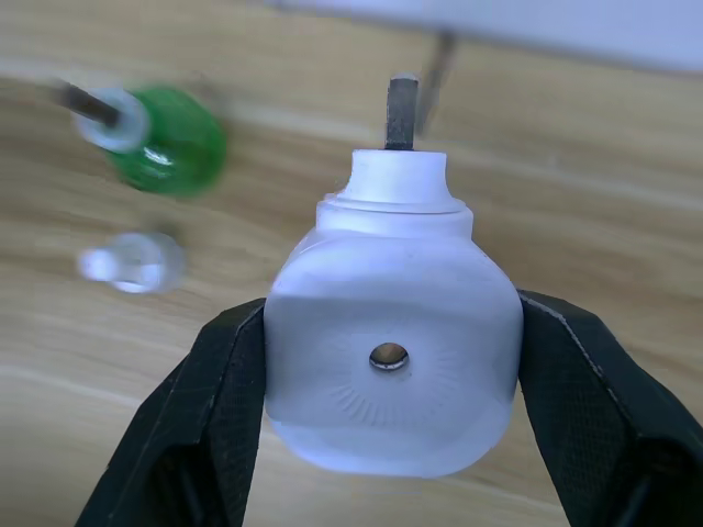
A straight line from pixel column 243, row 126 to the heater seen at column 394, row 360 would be 14.9 cm long.
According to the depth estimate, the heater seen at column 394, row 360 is 9.1 cm from the camera.
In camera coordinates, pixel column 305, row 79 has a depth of 19.6 cm.
